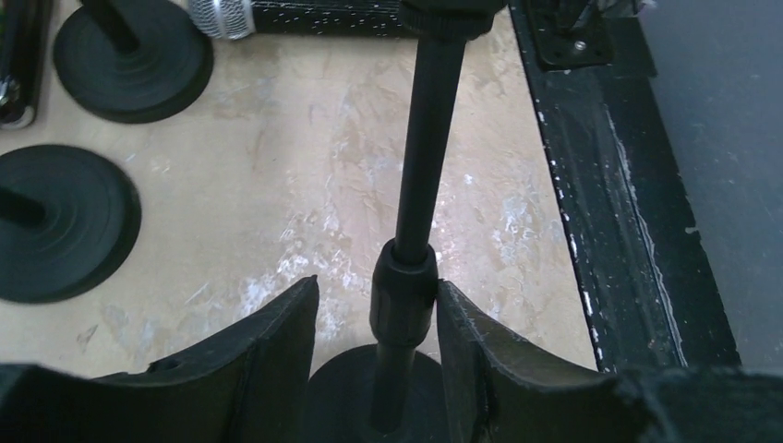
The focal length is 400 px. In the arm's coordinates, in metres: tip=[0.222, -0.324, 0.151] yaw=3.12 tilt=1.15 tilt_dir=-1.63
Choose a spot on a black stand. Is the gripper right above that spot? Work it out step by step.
Black stand: pixel (134, 60)
Where the gripper would land: (376, 289)
Error right in the picture: about -0.179 m
Error up in the picture: about 0.183 m
Picture right, in the arm's axes = (cos(yaw), sin(yaw)) = (cos(3.12), sin(3.12)) = (-1.000, 0.022)
Picture up, in the arm's axes = (-sin(yaw), cos(yaw)) = (-0.022, -1.000)
Move = error right * picture right + error up * picture up = -0.179 * (-1.000, 0.022) + 0.183 * (-0.022, -1.000) = (0.175, -0.187) m
Target = tip + move = (0.222, -0.324) + (0.175, -0.187) = (0.397, -0.511) m
Distance to move = sqrt(0.175^2 + (-0.187)^2) = 0.256 m
Lined up (within 0.02 m)? 0.256 >= 0.02, so no
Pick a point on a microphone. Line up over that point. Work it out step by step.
Microphone: pixel (286, 22)
Where the gripper would land: (376, 289)
Error right in the picture: about -0.069 m
Error up in the picture: about 0.221 m
Picture right, in the arm's axes = (cos(yaw), sin(yaw)) = (cos(3.12), sin(3.12)) = (-1.000, 0.022)
Picture up, in the arm's axes = (-sin(yaw), cos(yaw)) = (-0.022, -1.000)
Move = error right * picture right + error up * picture up = -0.069 * (-1.000, 0.022) + 0.221 * (-0.022, -1.000) = (0.064, -0.223) m
Target = tip + move = (0.222, -0.324) + (0.064, -0.223) = (0.286, -0.547) m
Distance to move = sqrt(0.064^2 + (-0.223)^2) = 0.232 m
Lined up to begin with (within 0.02 m)? 0.232 >= 0.02, so no
